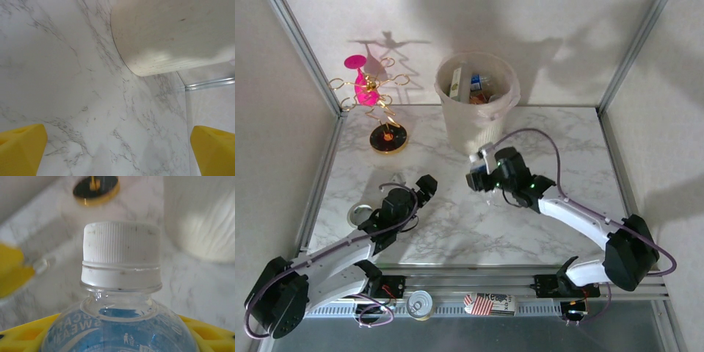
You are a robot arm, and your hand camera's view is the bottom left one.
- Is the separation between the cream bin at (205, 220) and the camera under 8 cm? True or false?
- False
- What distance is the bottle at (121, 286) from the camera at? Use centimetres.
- 8.3 cm
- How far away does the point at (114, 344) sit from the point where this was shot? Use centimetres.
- 6.8 cm
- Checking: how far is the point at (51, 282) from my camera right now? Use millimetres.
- 334 mm
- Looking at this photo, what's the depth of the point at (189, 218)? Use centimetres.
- 22.2 cm
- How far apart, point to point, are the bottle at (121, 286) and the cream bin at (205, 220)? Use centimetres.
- 18.8 cm
